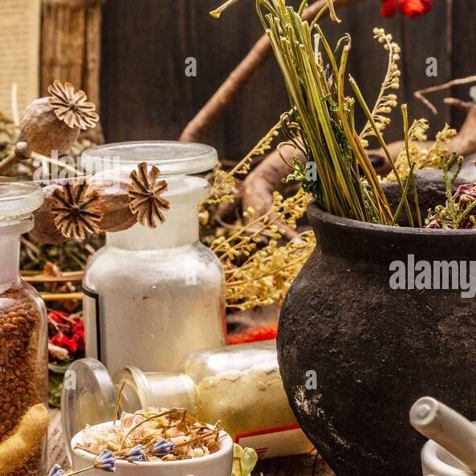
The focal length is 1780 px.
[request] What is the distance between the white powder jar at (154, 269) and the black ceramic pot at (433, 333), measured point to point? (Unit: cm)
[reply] About 19.3 centimeters apart.
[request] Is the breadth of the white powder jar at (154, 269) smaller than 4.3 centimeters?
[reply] no
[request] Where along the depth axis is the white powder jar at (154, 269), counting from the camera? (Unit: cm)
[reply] 89.2 centimeters, roughly.
